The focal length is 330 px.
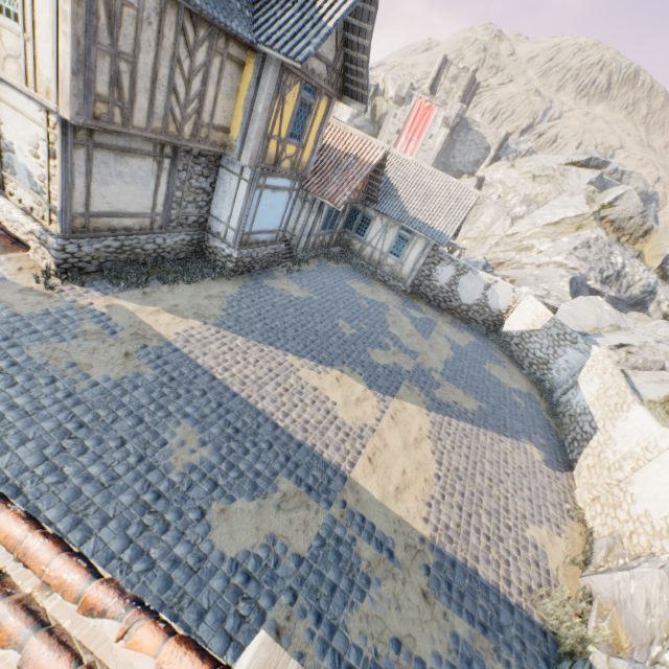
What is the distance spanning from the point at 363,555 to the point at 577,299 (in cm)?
2030

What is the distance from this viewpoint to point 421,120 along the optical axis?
149ft

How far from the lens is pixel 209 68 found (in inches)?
347

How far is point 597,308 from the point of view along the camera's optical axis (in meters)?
19.2

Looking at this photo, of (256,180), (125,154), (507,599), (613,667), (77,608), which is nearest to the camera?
(77,608)

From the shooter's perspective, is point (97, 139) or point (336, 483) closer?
point (336, 483)

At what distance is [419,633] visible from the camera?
5.62m

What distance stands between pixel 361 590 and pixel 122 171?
11.3 m

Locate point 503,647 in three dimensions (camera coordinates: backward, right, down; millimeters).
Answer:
(-5984, 3020, 5601)

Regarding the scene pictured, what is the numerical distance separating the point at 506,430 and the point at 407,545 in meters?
7.09

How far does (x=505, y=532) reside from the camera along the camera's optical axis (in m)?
8.16

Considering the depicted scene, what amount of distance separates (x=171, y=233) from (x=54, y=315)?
190 inches

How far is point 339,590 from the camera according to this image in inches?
223

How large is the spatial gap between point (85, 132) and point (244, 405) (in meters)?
7.39

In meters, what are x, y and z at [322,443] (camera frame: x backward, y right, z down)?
(-8.07, -0.29, 2.64)

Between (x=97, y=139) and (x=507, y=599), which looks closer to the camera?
(x=507, y=599)

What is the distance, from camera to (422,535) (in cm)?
716

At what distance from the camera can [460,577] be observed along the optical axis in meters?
6.73

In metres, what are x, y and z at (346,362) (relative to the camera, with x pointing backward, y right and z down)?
(-11.38, 0.41, 0.94)

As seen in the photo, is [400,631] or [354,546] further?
[354,546]

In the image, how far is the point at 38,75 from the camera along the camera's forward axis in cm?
699

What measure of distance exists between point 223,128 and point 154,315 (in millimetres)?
6084

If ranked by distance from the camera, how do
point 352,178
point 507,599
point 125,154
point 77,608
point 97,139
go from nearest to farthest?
point 77,608
point 507,599
point 97,139
point 125,154
point 352,178
